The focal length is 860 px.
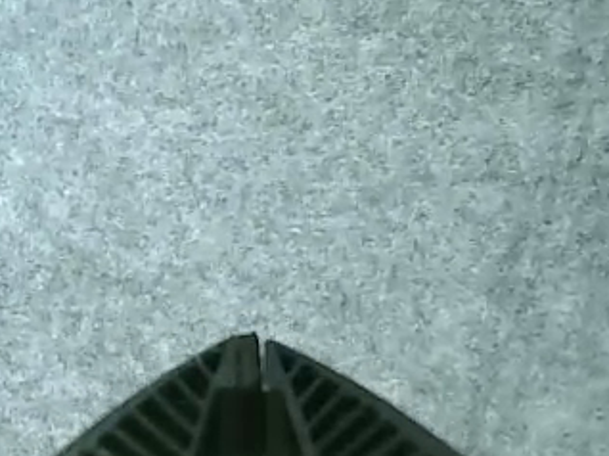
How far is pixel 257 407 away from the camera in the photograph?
0.123 meters

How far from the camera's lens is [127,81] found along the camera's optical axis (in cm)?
28.8

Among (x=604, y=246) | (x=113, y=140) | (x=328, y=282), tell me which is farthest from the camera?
(x=113, y=140)

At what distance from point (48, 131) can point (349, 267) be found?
118 millimetres

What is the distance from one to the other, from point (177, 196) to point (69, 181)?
42mm

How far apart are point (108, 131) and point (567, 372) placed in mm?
165

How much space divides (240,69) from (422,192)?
0.071 meters

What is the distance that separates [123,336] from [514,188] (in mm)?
136

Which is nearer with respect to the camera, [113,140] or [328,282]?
[328,282]

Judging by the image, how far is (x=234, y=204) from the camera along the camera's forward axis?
0.274 m

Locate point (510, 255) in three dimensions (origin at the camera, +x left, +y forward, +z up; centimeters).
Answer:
(-5.8, 24.3, -0.8)

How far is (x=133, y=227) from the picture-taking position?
0.942 feet

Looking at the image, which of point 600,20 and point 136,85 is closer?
point 600,20

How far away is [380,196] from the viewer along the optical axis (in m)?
0.257

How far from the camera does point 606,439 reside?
0.232 metres

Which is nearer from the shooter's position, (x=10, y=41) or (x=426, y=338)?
(x=426, y=338)

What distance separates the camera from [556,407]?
23.8 centimetres

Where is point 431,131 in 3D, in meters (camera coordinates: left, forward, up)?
(-0.037, 0.252, 0.028)

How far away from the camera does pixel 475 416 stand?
24.6 cm

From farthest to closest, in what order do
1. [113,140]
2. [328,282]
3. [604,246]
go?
[113,140], [328,282], [604,246]

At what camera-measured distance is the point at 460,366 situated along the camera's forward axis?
248 mm

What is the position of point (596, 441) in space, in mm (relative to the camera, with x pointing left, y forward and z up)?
(-78, 233, -57)

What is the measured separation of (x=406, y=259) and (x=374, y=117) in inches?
1.71
